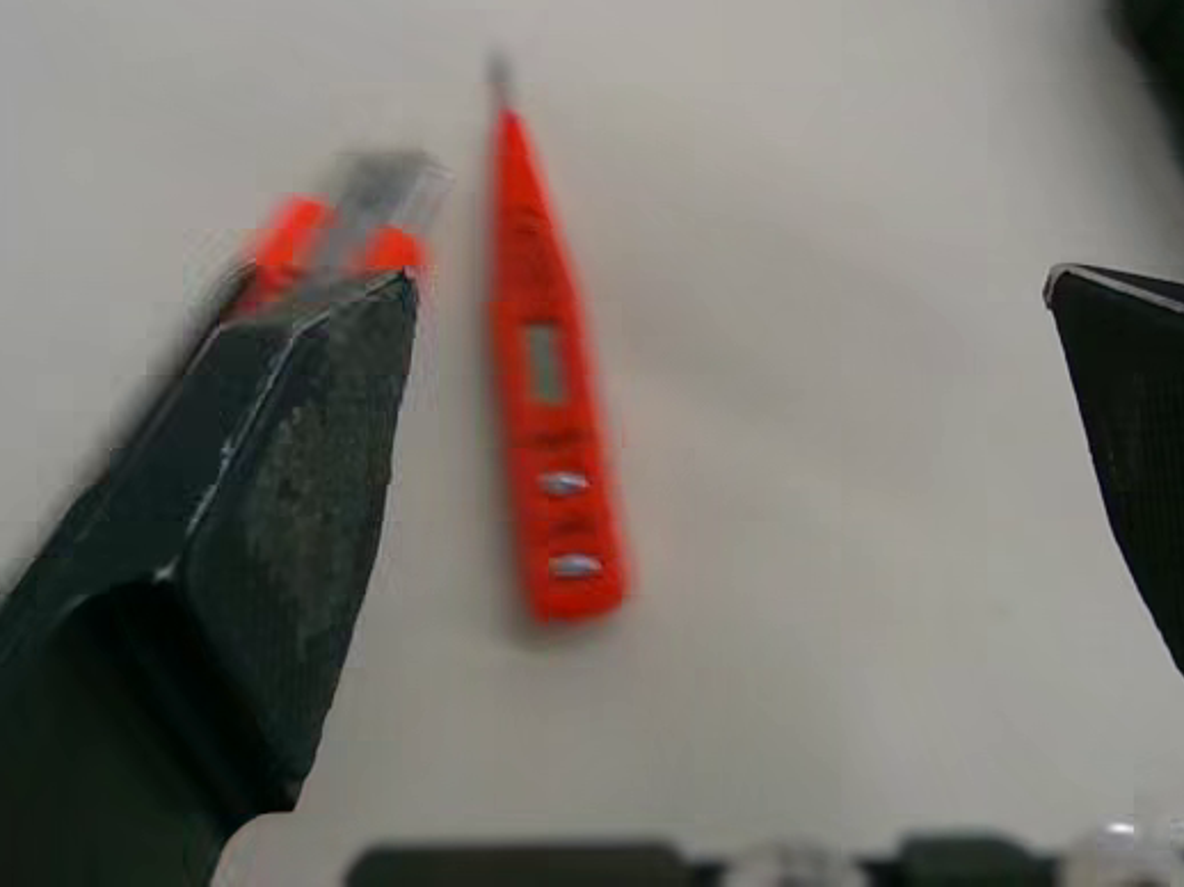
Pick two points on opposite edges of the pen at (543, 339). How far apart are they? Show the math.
Physical size ≈ 2.2 cm
Edges: (489, 348), (589, 333)
Apparent size = √((589 - 489)² + (348 - 333)²) = 101 px
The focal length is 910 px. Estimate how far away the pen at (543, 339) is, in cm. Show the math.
Depth = focal length × physical size / apparent size = 910 × 2.2 / 101 = 19.8 cm
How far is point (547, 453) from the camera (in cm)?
18.6
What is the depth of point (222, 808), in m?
0.065
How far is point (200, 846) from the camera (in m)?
0.063
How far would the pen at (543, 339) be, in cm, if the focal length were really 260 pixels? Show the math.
Depth = focal length × physical size / apparent size = 260 × 2.2 / 101 = 5.7 cm
